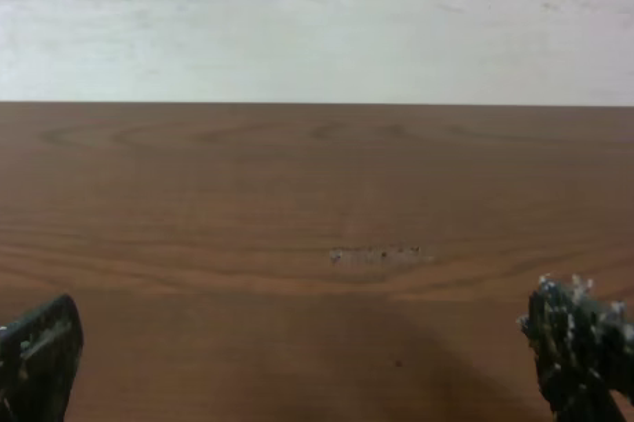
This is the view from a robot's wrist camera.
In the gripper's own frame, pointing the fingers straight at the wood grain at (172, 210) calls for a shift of 11.1 centimeters to the left and 13.0 centimeters down.
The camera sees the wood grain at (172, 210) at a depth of 40.8 centimeters.
